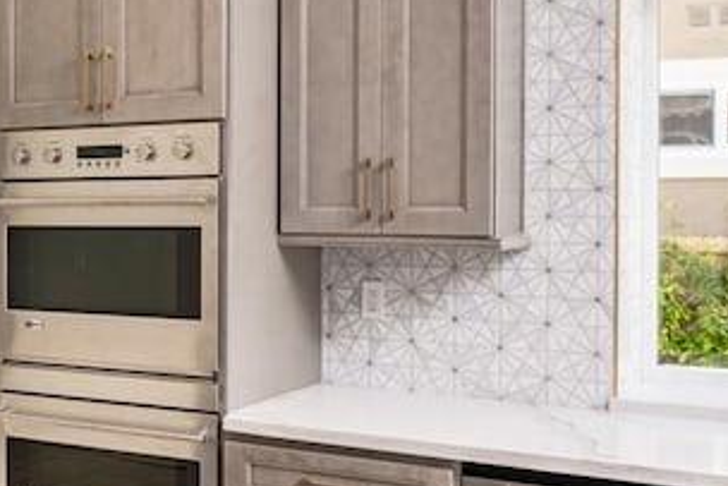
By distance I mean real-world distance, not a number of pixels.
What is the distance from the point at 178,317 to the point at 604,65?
1206 millimetres

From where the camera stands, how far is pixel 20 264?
2.72 meters

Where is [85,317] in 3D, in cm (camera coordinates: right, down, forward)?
(-70, 19, 265)

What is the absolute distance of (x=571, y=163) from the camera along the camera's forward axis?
2.79 m

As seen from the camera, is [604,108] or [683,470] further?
[604,108]

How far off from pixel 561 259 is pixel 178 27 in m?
1.11

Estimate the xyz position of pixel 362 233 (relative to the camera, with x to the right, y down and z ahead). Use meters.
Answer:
(-0.01, -0.02, 2.65)

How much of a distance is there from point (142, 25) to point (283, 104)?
1.34 ft

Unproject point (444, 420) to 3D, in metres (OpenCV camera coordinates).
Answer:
(0.18, 0.41, 2.56)

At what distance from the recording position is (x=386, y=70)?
2618 mm

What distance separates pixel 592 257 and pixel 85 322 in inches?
50.1

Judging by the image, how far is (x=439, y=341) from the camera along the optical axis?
292 centimetres

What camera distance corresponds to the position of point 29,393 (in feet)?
8.94

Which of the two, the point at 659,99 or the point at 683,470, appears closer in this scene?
the point at 683,470

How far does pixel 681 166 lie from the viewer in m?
2.91

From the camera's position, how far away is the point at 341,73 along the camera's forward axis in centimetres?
267

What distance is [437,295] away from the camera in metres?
2.91

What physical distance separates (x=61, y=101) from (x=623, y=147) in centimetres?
141

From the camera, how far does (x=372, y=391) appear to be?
294cm

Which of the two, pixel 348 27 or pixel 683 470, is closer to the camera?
pixel 683 470

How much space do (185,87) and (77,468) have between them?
100 cm
